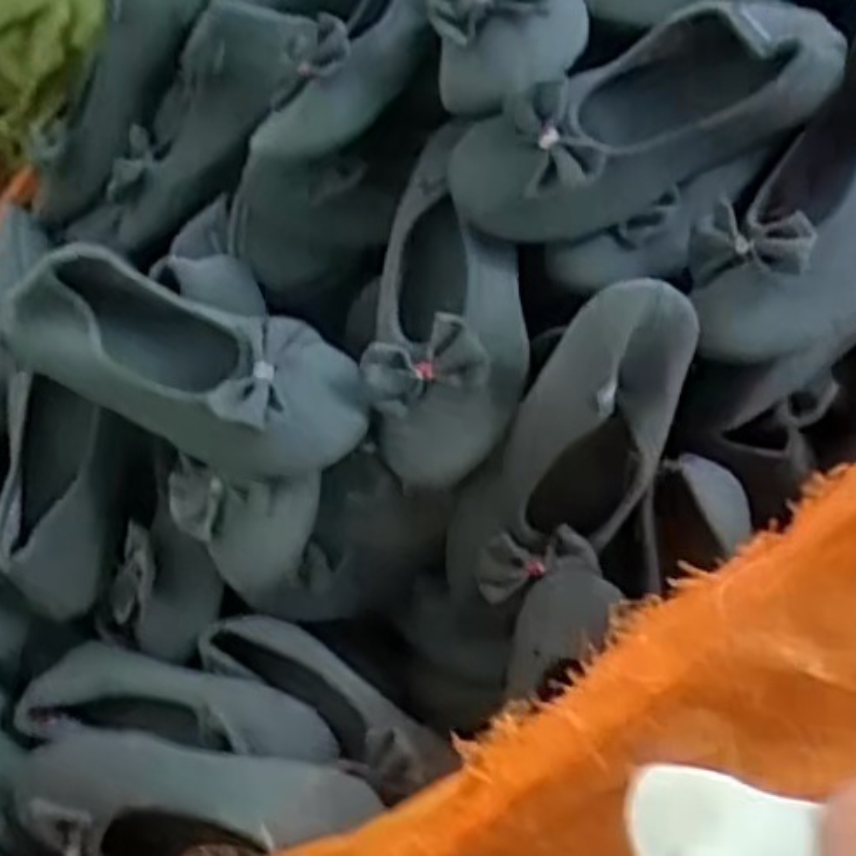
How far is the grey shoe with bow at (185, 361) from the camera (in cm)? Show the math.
Opposite edges: (16, 287), (360, 439)
Actual span ≈ 23.3 cm
Span in the image = √((360 - 16)² + (439 - 287)²) = 376 px
Focal length ≈ 1140 px
Distance from the camera = focal length · actual span / span in the image = 1140 · 23.3 / 376 = 70.6 cm
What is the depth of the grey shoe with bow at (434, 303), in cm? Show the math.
Opposite edges: (469, 122), (390, 470)
Actual span ≈ 22.0 cm
Span in the image = √((469 - 390)² + (470 - 122)²) = 357 px
Distance from the camera = focal length · actual span / span in the image = 1140 · 22.0 / 357 = 70.3 cm
